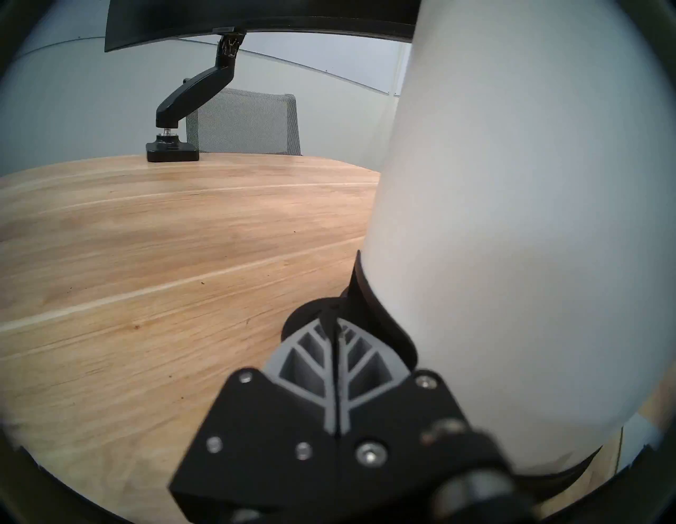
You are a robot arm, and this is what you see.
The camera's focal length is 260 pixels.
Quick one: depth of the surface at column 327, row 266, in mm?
The surface at column 327, row 266 is at a depth of 213 mm.

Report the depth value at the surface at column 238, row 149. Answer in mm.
In this image, the depth of the surface at column 238, row 149 is roughly 954 mm.

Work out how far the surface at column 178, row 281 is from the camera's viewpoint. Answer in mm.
The z-distance from the camera to the surface at column 178, row 281 is 164 mm.

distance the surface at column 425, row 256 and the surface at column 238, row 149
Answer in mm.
The actual distance between the surface at column 425, row 256 and the surface at column 238, row 149 is close to 1047 mm.

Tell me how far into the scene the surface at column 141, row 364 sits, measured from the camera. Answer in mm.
The z-distance from the camera to the surface at column 141, row 364 is 106 mm.

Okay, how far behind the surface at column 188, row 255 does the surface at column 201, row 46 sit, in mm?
The surface at column 201, row 46 is farther from the camera than the surface at column 188, row 255 by 1080 mm.

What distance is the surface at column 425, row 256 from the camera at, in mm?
From the viewpoint of this photo, the surface at column 425, row 256 is 77 mm away.

